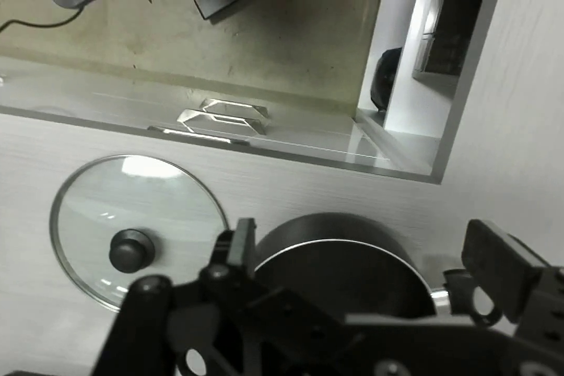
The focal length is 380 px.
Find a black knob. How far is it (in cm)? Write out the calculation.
Pixel: (131, 246)
Edges: (121, 231), (139, 269)
Size in the image = sqrt((139 - 121)^2 + (269 - 231)^2) = 42 px
Physical size: about 5.6 cm
Distance from the camera = focal length * physical size / size in the image = 380 * 5.6 / 42 = 50.7 cm
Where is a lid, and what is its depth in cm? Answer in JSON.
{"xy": [138, 222], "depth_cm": 52.9}
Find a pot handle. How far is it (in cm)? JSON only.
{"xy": [460, 285], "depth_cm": 42.4}
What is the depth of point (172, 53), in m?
1.302
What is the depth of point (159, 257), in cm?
54.7
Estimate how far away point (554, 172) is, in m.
0.489
